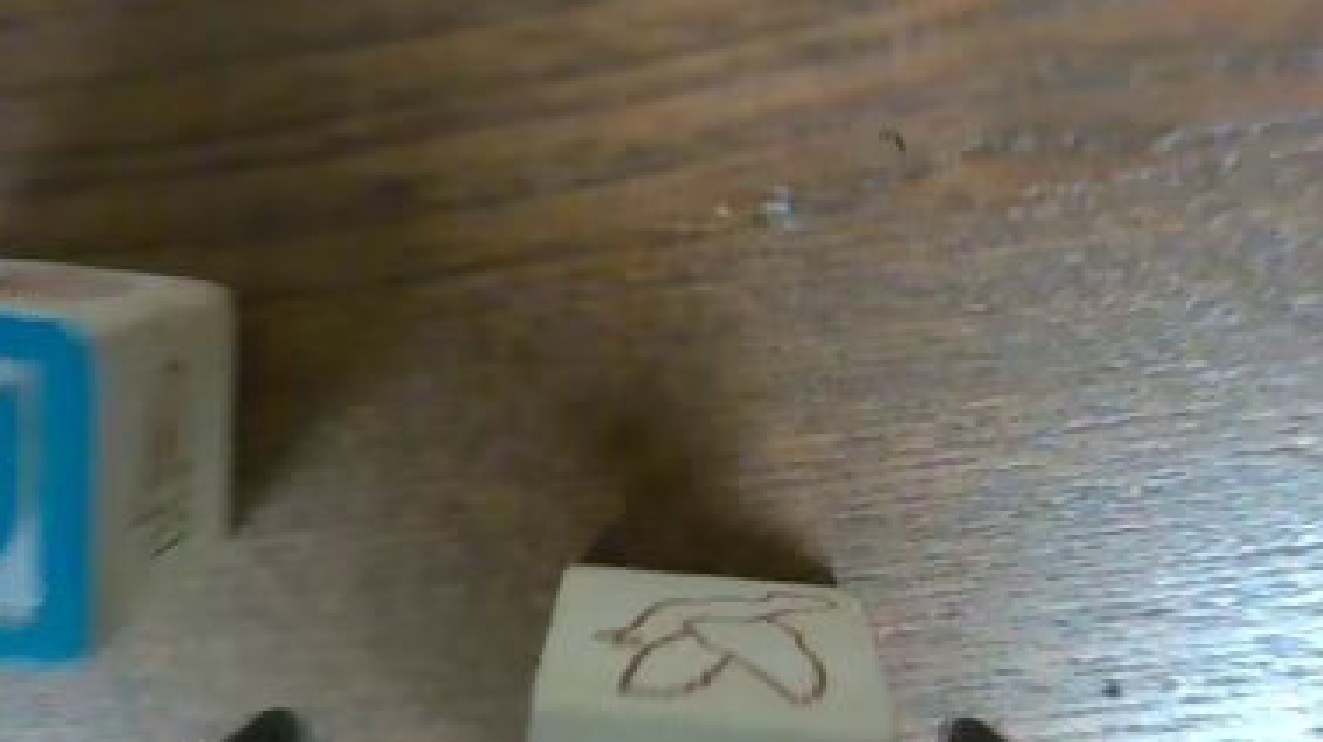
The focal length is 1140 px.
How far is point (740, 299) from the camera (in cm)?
11.7
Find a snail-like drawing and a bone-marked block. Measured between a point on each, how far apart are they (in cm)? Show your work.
Snail-like drawing: at (701, 638), depth ~ 9.9 cm
Bone-marked block: at (715, 740), depth ~ 8.6 cm
Offset across the image ~ 0.5 cm
Depth offset = 9.9 - 8.6 = 1.3 cm
Distance = sqrt(offset across the image**2 + depth offset**2) = sqrt(0.5**2 + 1.3**2) = 1.4 cm
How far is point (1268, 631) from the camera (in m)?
0.119
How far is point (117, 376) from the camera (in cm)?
9.3
